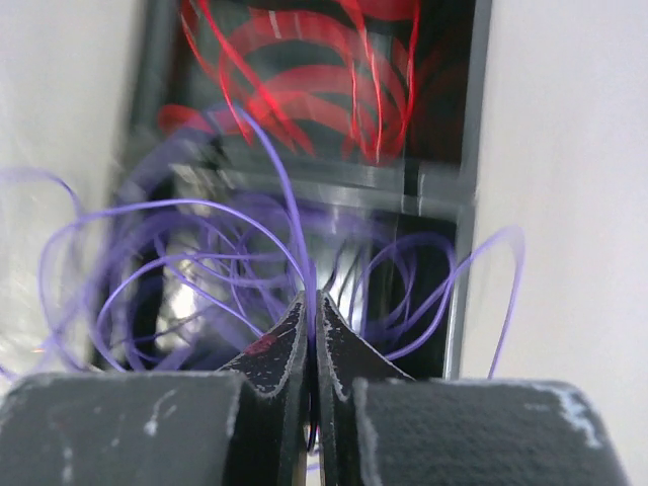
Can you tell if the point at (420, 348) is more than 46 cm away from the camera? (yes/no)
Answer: No.
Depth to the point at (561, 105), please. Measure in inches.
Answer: 11.4 in.
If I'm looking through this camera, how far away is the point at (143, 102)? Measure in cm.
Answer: 19.6 cm.
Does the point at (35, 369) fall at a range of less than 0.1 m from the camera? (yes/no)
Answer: No.
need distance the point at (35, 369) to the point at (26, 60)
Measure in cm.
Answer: 17.6 cm.
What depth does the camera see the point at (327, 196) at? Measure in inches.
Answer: 6.9 in.
